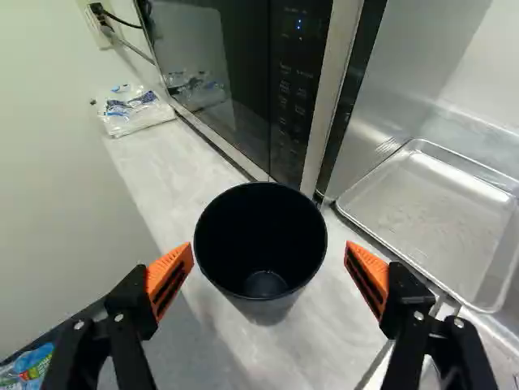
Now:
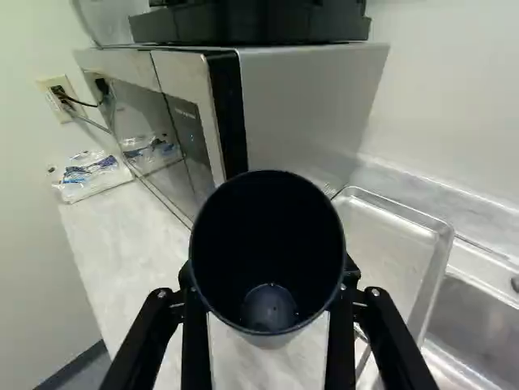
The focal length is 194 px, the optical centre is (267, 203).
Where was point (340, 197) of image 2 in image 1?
[402, 151]
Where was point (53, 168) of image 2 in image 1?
[95, 101]
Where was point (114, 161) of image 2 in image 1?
[154, 97]
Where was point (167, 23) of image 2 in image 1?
out of view
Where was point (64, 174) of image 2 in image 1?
[106, 107]
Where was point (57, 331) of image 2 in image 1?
[103, 262]
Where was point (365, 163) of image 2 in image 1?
[444, 113]
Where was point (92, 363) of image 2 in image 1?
hidden
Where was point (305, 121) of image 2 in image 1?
[426, 24]
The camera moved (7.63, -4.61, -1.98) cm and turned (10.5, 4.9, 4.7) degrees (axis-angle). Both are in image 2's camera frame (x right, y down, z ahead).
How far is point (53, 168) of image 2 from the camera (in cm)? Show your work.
Match in image 1: (95, 101)
Lens distortion: too large to triangulate
Depth ≈ 54.2 cm
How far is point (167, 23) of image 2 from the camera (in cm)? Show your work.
Match in image 1: out of view, so can't triangulate
Depth ≈ 21.1 cm
